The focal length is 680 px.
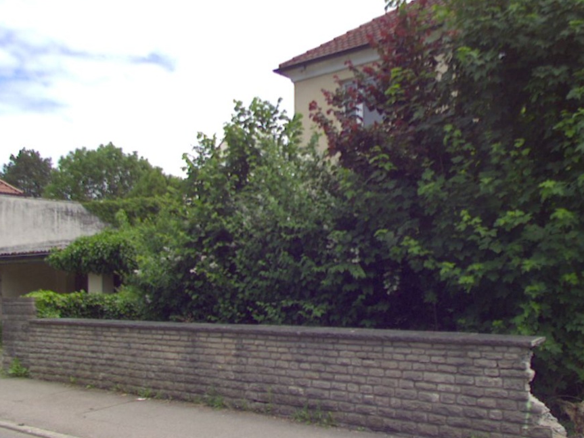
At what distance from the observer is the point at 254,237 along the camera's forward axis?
31.3ft

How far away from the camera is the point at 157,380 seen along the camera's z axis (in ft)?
28.7

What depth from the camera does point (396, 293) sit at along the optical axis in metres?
8.09

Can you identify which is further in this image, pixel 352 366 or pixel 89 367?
pixel 89 367

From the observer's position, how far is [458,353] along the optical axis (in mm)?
6136

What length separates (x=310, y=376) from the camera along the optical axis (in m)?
7.15

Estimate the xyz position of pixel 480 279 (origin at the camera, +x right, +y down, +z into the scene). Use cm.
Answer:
(191, 60, 680)

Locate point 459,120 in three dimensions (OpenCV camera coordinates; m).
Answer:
(1.85, -1.04, 7.59)

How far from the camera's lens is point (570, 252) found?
6.38 meters

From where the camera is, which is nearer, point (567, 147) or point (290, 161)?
point (567, 147)

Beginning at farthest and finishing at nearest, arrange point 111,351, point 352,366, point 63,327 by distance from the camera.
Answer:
point 63,327, point 111,351, point 352,366

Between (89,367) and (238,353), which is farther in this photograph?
(89,367)

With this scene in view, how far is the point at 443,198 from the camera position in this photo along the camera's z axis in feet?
24.9

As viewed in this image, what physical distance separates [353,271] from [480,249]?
1668 millimetres

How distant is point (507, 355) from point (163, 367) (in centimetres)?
463

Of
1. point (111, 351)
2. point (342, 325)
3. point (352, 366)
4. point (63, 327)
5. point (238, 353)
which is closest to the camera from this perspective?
point (352, 366)

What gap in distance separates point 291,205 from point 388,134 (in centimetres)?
155

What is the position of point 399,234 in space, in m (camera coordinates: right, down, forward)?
(1.20, 0.18, 7.54)

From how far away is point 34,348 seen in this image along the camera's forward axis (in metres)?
10.7

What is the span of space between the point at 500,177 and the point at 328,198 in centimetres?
219

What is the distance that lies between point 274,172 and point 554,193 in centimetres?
386

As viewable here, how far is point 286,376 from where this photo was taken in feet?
24.0

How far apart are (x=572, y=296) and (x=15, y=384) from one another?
8123 millimetres
